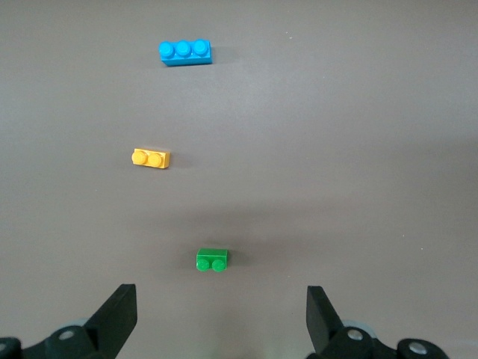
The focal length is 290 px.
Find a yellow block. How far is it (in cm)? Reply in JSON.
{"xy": [143, 157], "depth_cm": 56.2}
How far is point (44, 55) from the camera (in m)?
0.578
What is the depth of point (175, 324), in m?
0.667
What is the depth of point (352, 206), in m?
0.624
